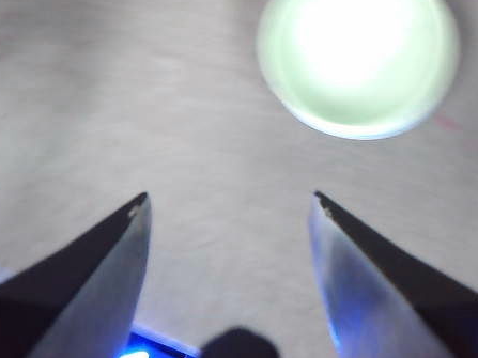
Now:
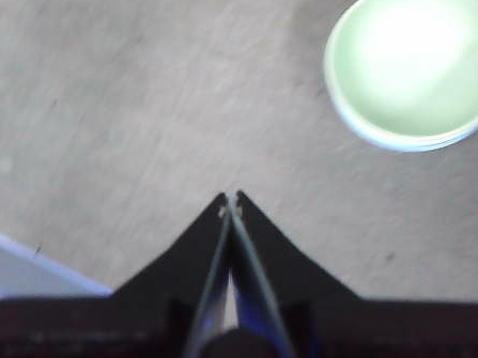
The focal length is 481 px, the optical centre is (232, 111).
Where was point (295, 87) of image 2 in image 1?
[247, 80]
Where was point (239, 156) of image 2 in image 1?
[195, 158]
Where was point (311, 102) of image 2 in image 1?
[264, 94]
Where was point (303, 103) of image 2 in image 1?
[256, 96]
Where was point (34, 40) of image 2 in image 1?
out of view
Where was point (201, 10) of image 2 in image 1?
[144, 6]
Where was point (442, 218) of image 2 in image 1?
[403, 203]
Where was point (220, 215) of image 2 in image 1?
on the gripper
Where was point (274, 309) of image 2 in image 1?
on the gripper
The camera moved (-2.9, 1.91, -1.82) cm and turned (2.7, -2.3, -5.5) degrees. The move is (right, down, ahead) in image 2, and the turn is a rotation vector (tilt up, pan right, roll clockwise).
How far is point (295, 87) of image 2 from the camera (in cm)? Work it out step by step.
Match in image 1: (247, 80)
Lens distortion: small
With the camera's turn undone = (247, 80) rotated by (-2.7, 2.3, 5.5) degrees = (268, 105)
Shift in x = 268 - 295 = -27 px
Pixels from centre = 268 - 232 = 36 px
Depth = (focal length * move right - pixels from centre * move ahead) / shift = (481 * (-2.9) - 36 * (-1.82)) / (-27) = (-1394.9 - (-65.52)) / (-27) = -1329.38 / (-27) = 49.2 cm
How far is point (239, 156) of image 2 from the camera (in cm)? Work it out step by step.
Match in image 1: (195, 158)
Lens distortion: small
With the camera's turn undone = (195, 158) rotated by (-2.7, 2.3, 5.5) degrees = (209, 178)
Shift in x = 209 - 239 = -30 px
Pixels from centre = 209 - 232 = -23 px
Depth = (focal length * move right - pixels from centre * move ahead) / shift = (481 * (-2.9) - (-23) * (-1.82)) / (-30) = (-1394.9 - 41.86) / (-30) = -1436.76 / (-30) = 47.9 cm
